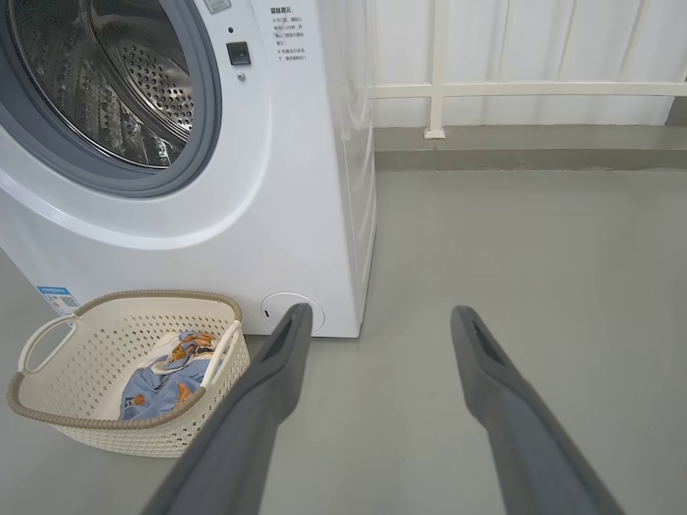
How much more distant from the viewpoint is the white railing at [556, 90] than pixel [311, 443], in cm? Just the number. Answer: 51.7
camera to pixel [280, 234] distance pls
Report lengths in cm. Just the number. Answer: 48.8
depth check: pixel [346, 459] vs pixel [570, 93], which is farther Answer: pixel [570, 93]
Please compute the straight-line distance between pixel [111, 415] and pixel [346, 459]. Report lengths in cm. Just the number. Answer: 37.3
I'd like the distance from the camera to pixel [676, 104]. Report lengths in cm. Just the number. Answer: 107.1
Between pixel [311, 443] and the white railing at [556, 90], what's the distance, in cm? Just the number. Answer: 114.5
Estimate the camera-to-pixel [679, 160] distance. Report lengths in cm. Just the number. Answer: 95.8
